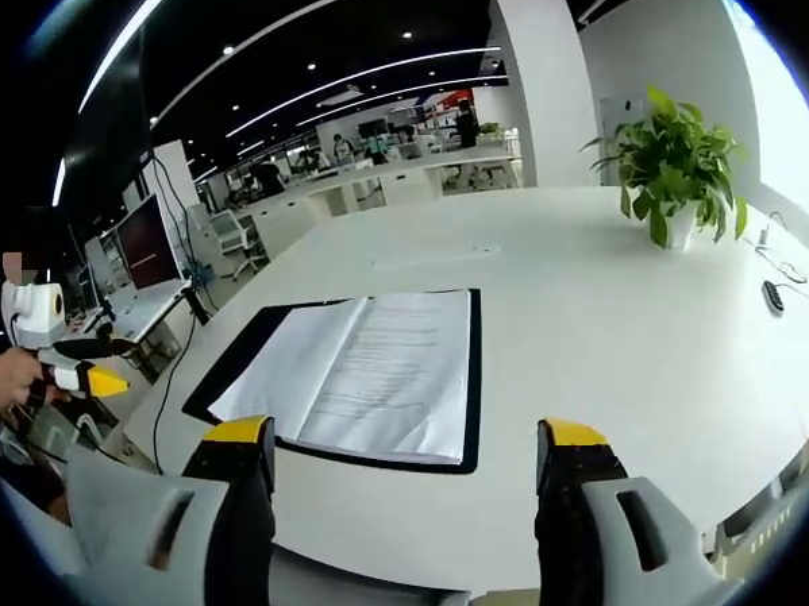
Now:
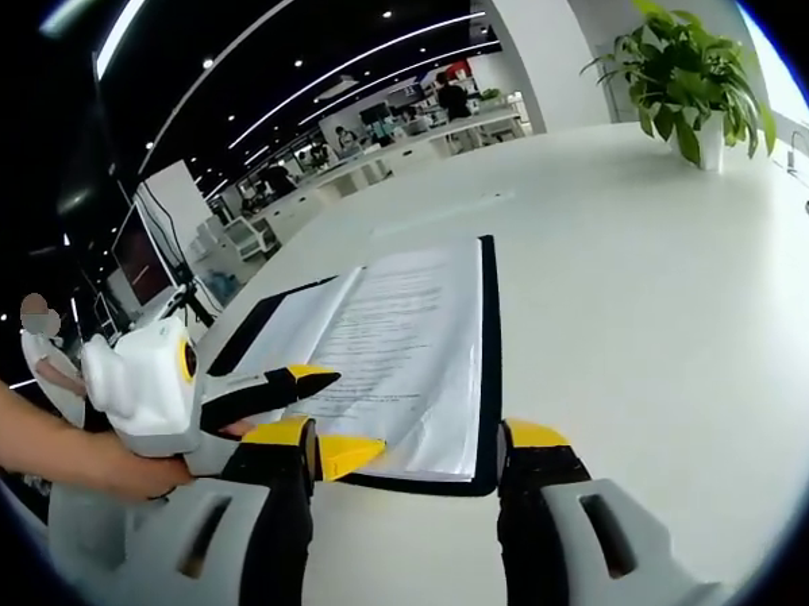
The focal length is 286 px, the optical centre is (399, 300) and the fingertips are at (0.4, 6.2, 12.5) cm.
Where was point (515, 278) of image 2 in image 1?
[497, 327]
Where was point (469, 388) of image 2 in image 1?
[460, 400]
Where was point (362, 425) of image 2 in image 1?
[379, 424]
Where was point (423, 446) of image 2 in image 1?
[428, 437]
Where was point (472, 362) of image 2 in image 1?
[461, 384]
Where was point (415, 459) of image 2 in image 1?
[422, 445]
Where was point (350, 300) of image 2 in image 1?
[361, 327]
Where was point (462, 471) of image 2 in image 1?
[455, 456]
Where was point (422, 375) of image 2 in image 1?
[425, 392]
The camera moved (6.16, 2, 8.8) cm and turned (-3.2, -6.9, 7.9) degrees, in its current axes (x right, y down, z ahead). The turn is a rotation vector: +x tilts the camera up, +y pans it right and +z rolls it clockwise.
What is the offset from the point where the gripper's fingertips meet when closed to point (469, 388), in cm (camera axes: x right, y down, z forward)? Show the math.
In image 1: (460, 400)
Lens distortion: too large to triangulate
Depth by eye ≈ 18.7 cm
Right of the camera ≈ 4.9 cm
Down from the camera ≈ 6.1 cm
Offset = (right, down, depth) - fingertips = (4.9, 6.1, 18.7) - (0.4, 6.2, 12.5) = (4.5, -0.1, 6.2) cm
Would the fingertips close on that exact spot? no
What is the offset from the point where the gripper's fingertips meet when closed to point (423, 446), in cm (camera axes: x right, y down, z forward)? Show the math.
In image 1: (428, 437)
Lens distortion: too large to triangulate
Depth by eye ≈ 16.5 cm
Right of the camera ≈ 1.5 cm
Down from the camera ≈ 9.3 cm
Offset = (right, down, depth) - fingertips = (1.5, 9.3, 16.5) - (0.4, 6.2, 12.5) = (1.1, 3.1, 4.0) cm
Would the fingertips close on that exact spot? no
